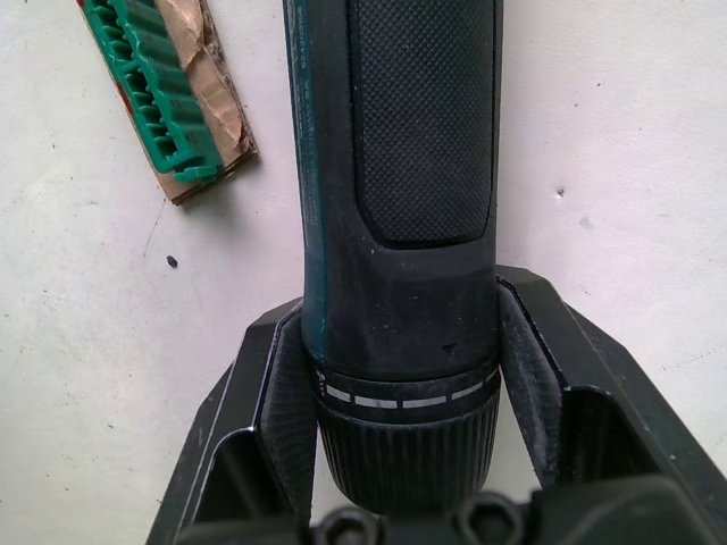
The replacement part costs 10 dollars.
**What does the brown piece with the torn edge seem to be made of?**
Corrugated cardboard

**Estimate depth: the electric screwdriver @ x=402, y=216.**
roughly 7.1 cm

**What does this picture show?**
A dark cylindrical tool with a textured grip is held between two black gripper fingers above a pale, marked surface, with a green plastic piece on cardboard nearby.

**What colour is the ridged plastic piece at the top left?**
It is green.

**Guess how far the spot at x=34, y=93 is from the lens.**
roughly 11.0 cm

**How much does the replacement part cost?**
10 dollars

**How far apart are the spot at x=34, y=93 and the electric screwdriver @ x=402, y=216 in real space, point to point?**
roughly 10.2 cm

